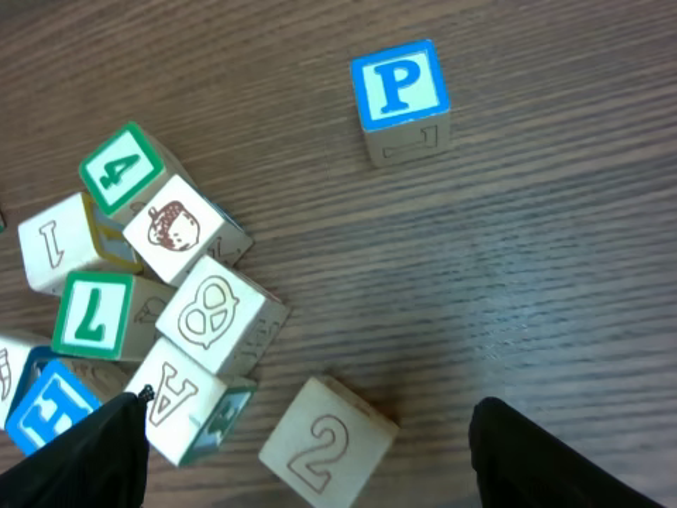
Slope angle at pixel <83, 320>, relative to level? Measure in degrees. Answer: 1
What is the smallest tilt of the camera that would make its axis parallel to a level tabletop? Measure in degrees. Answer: 72
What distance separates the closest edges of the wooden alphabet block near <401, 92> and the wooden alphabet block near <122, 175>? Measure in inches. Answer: 2.9
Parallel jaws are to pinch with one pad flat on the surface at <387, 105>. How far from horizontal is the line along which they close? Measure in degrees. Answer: 89
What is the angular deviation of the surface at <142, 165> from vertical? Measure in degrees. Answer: 89
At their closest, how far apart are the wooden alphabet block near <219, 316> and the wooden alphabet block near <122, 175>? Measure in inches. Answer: 1.4
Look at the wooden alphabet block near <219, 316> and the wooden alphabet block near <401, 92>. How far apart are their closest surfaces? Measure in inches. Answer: 2.4
